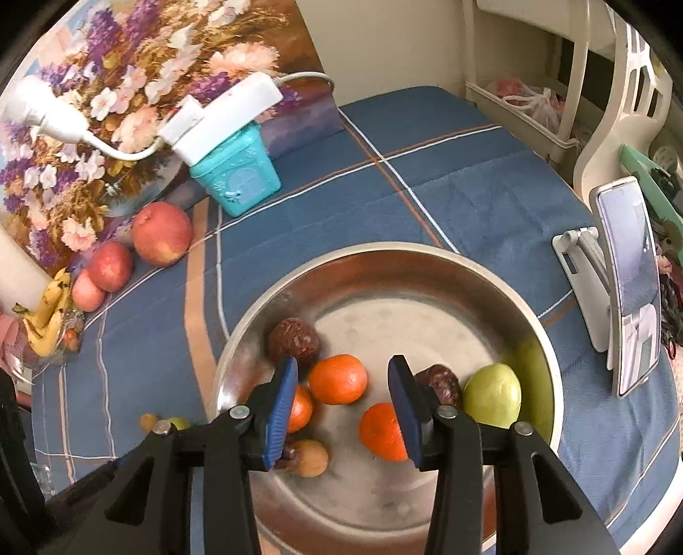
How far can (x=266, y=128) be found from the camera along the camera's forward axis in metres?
0.283

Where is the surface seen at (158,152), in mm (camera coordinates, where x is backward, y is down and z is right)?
(-250, -164, -231)

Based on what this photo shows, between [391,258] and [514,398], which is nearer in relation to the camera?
[514,398]

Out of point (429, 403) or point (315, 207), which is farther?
point (315, 207)

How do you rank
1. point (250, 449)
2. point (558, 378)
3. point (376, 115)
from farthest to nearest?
point (376, 115) → point (558, 378) → point (250, 449)

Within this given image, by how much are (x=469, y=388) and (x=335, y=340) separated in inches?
3.91

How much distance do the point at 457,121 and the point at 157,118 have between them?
0.378 metres

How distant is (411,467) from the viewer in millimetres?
137

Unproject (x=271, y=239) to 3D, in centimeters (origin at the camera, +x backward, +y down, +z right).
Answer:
(-24.4, -3.7, -6.6)

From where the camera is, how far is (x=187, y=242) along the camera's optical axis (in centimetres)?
27.0

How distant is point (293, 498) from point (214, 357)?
0.133 meters

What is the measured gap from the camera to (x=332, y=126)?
307 millimetres

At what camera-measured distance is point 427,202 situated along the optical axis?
0.748ft

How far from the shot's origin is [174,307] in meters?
0.237

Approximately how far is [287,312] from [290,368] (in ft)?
0.284

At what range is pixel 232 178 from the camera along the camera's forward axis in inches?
9.39

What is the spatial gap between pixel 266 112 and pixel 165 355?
11.61 inches

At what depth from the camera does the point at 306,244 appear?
0.231m

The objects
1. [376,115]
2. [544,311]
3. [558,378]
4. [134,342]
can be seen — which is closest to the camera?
[558,378]

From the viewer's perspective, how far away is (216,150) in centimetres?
21.5

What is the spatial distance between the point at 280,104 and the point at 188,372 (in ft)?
1.018

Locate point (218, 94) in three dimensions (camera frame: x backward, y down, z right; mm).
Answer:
(-229, -216, -141)

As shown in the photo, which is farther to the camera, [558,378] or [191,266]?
[191,266]
